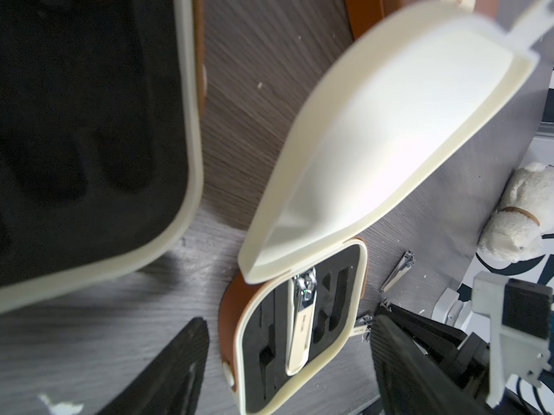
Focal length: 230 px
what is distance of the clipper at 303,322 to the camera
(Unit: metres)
0.144 m.

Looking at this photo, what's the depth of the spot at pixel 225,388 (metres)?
0.150 m.

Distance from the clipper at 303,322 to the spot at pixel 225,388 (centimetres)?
6.4 cm.

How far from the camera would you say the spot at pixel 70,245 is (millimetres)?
65 mm.

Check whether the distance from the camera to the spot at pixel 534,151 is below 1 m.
Yes.

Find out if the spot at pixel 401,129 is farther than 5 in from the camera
No.

